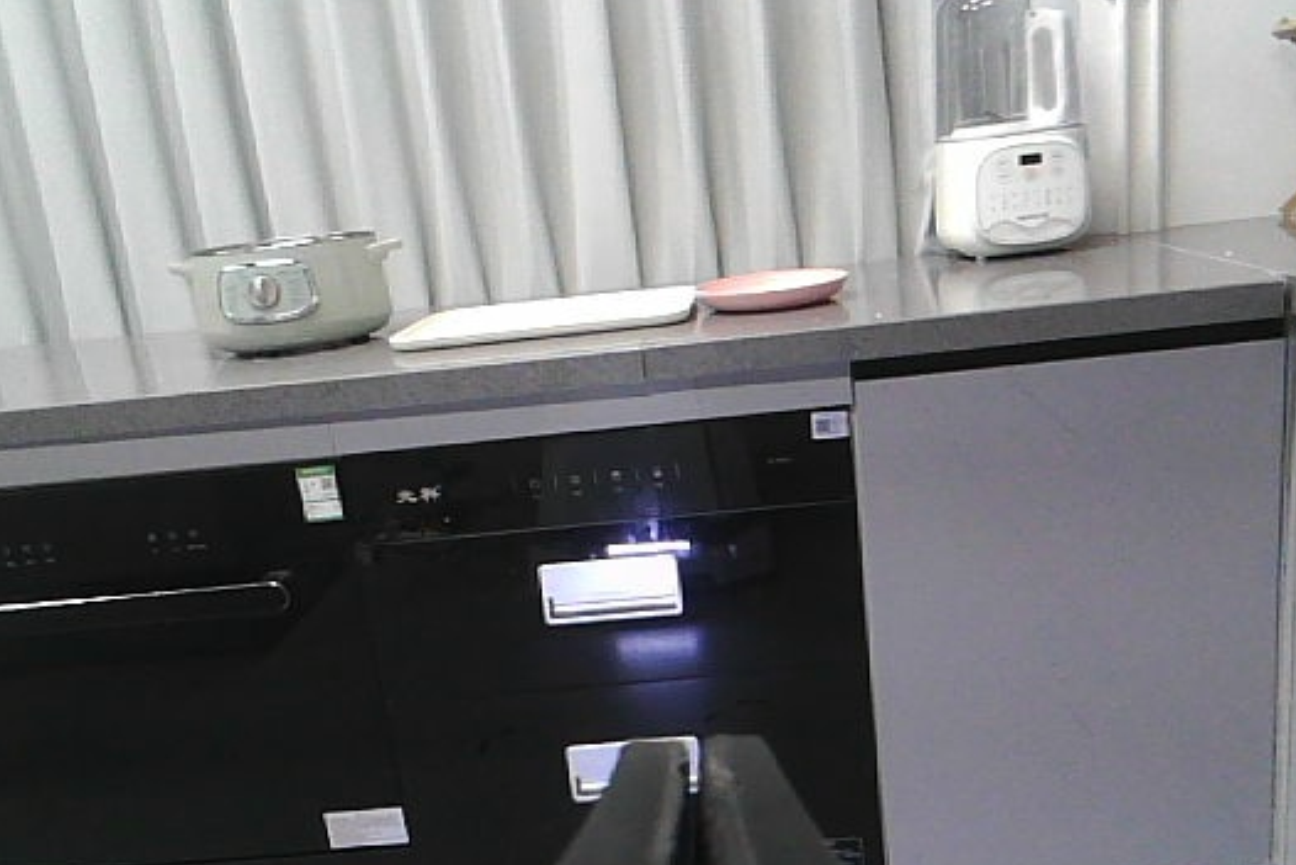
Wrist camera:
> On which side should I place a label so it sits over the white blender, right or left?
Right.
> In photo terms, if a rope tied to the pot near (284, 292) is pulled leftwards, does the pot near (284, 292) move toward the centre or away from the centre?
Away from the centre.
